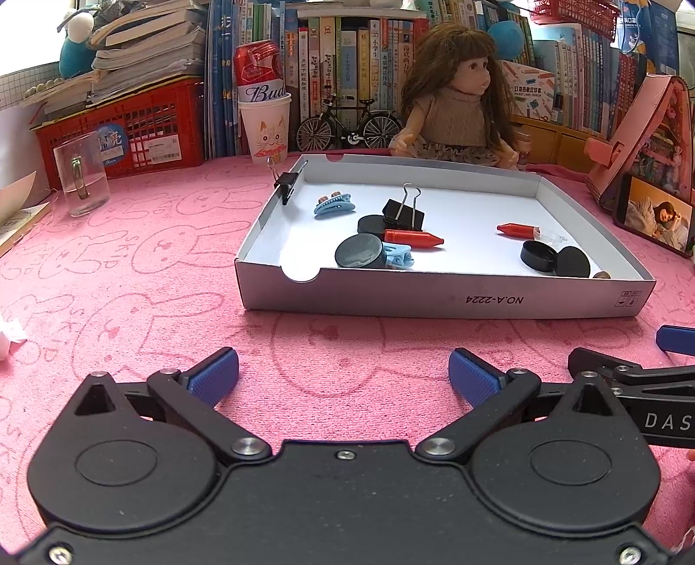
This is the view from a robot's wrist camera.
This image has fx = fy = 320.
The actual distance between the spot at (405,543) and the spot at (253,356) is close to 0.14 meters.
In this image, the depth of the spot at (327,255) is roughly 0.24 meters.
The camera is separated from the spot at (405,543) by 0.04 meters.
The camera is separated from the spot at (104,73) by 0.34 meters.
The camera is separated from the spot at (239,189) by 0.36 meters.
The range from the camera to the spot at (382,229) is 0.25 meters.
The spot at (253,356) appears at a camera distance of 0.16 meters.
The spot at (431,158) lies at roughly 0.42 meters from the camera.
